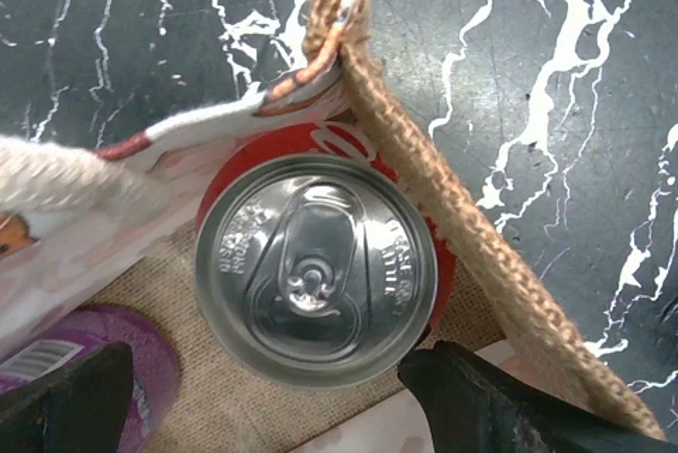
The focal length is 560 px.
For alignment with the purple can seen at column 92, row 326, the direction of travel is left.
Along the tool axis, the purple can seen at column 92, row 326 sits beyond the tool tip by 2 inches.
